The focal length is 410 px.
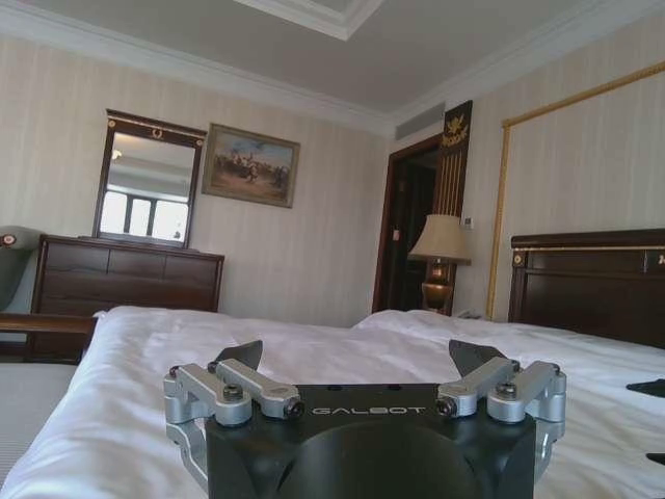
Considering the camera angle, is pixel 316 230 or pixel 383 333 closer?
pixel 383 333

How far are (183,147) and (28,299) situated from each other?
1.581 m

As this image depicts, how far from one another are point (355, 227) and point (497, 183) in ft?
5.116

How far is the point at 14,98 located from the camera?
2.911 m

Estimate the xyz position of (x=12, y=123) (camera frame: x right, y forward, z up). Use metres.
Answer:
(-2.310, 2.908, 0.945)

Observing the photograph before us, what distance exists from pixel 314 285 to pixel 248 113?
1.646 meters

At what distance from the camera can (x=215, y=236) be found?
3.482m

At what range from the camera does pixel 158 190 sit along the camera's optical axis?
10.707ft

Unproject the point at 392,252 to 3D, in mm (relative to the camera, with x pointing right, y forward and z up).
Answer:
(558, 4024, 28)

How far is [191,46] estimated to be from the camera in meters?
3.197

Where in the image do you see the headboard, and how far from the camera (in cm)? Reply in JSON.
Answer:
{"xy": [588, 282], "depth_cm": 207.1}

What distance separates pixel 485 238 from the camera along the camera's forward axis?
2793mm

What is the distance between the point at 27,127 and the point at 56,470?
11.186 feet

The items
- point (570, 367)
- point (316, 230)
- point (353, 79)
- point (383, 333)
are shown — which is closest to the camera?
point (570, 367)

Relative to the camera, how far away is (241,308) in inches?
140.59

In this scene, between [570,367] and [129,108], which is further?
[129,108]

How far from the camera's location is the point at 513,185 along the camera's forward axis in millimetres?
2634

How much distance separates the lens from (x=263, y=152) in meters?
3.633

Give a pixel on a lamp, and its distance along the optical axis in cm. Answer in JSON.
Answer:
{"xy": [441, 251], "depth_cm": 271.1}
